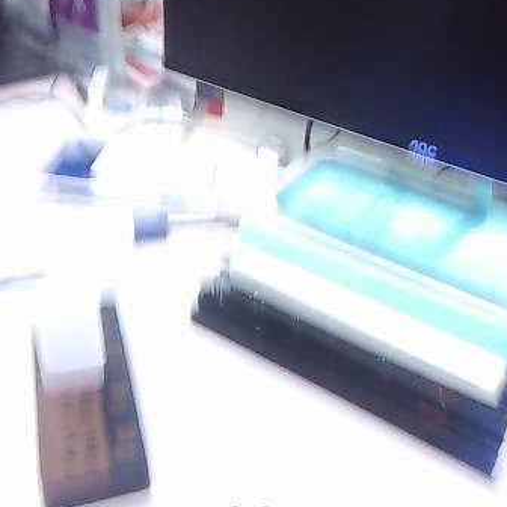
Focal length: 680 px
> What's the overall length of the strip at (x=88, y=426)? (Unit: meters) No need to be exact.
0.13
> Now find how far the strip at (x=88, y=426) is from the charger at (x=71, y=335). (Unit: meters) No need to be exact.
0.07
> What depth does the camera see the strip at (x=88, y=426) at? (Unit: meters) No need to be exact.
0.50
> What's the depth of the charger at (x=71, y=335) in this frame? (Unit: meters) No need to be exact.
0.49
